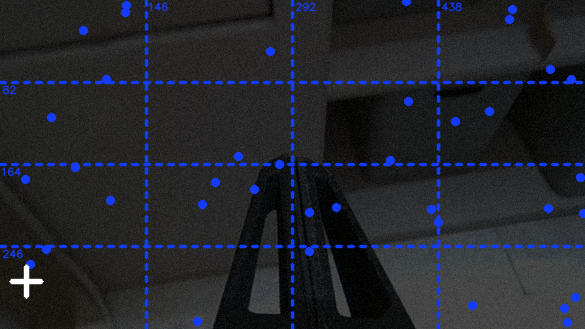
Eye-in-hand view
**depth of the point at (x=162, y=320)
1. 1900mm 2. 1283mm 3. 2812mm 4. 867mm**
4

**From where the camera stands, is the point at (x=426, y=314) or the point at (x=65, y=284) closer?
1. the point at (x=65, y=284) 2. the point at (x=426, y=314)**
1

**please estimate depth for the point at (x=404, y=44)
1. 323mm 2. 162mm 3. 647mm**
3

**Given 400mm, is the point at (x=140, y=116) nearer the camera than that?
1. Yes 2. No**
2

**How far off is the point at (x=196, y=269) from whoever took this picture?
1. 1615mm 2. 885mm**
2

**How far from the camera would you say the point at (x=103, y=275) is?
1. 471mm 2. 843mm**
2

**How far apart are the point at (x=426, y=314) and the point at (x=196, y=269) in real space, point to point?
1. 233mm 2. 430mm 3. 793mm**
2

